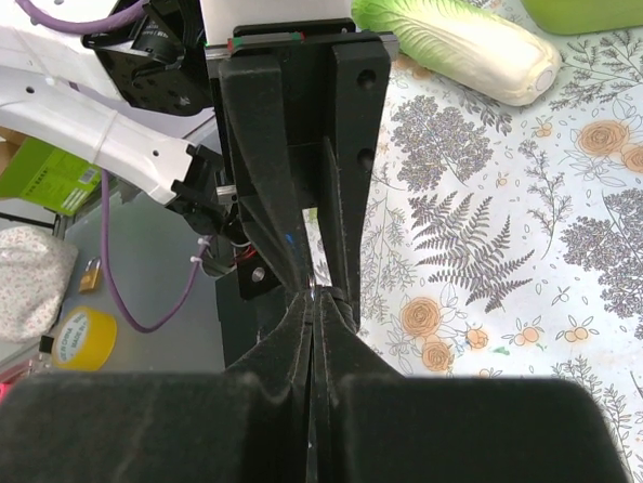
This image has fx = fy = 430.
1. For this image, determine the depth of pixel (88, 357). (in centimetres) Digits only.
63.4
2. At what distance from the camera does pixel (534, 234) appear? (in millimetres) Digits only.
390
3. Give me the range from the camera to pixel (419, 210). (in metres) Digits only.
0.465
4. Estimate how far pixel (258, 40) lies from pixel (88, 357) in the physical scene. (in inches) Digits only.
24.8
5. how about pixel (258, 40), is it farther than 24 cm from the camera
no
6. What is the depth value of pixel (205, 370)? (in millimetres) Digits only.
532
